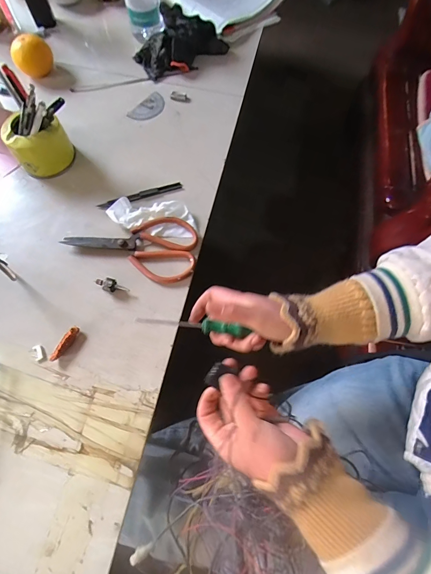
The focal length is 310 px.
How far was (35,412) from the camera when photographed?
1.288 ft

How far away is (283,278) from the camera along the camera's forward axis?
3.595 feet

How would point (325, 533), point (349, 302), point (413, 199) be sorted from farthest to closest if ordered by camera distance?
point (413, 199)
point (349, 302)
point (325, 533)

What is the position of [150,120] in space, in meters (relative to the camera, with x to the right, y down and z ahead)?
(-0.118, -0.301, 0.557)

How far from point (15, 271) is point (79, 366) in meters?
0.176

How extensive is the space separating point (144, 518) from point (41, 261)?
414 mm

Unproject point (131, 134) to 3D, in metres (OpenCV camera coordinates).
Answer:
(-0.150, -0.272, 0.548)

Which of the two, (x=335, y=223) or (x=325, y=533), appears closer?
(x=325, y=533)

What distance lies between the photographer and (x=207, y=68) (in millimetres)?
609

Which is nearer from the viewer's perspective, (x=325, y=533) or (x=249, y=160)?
(x=325, y=533)

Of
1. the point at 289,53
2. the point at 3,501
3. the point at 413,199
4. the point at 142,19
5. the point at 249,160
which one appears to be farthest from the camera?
the point at 289,53

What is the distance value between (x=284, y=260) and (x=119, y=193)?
688 millimetres

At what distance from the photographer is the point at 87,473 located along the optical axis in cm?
37.1

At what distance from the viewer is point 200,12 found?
0.587 metres

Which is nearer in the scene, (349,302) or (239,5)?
(349,302)

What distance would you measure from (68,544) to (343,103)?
4.294 feet

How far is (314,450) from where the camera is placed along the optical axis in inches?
10.51

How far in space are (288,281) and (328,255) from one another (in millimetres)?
162

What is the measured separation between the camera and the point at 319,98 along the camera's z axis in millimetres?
1080

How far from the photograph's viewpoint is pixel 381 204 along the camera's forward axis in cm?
71.9

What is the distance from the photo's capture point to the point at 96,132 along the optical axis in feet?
1.769

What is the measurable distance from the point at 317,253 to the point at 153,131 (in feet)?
2.228

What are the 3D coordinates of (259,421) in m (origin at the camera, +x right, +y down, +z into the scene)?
(0.041, 0.127, 0.292)
